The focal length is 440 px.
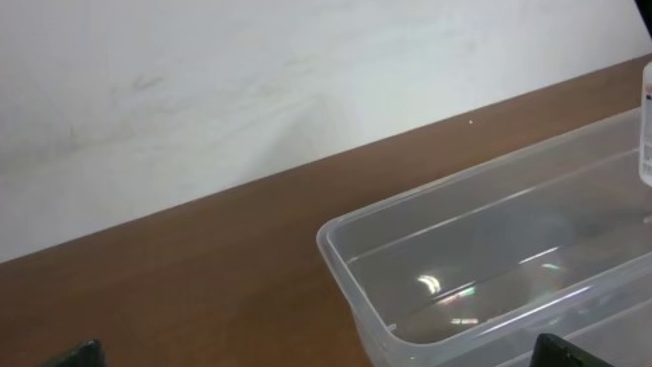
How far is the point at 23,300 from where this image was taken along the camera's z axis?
480 millimetres

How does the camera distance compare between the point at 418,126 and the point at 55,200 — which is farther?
the point at 418,126

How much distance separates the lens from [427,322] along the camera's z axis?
0.33m

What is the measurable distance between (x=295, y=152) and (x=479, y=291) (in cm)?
36.3

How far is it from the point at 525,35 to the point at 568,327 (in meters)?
0.57

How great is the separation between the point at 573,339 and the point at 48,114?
0.58 m

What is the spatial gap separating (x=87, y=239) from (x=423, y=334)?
480 mm

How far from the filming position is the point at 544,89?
70.8 centimetres

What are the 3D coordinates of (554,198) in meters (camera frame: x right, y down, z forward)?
(0.187, 0.013, 0.354)

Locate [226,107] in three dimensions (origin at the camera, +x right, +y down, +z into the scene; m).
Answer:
(-0.132, -0.100, 0.586)

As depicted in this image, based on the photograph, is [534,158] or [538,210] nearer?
[534,158]

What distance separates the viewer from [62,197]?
56.9 cm

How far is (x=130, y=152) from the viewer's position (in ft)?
1.88

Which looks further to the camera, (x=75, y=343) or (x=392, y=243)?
(x=75, y=343)

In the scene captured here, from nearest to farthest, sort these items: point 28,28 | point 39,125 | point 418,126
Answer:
point 28,28 < point 39,125 < point 418,126

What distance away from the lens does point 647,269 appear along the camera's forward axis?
0.21 m

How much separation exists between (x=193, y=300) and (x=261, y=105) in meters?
0.29

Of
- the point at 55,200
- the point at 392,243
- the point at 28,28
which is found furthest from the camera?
the point at 55,200

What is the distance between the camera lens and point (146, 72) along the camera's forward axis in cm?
54.3

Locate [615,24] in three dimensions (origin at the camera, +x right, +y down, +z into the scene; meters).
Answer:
(0.463, -0.253, 0.705)

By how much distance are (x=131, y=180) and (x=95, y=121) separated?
0.09m

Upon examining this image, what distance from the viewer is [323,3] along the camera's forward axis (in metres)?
0.57

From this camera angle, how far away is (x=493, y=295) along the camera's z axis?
1.100ft
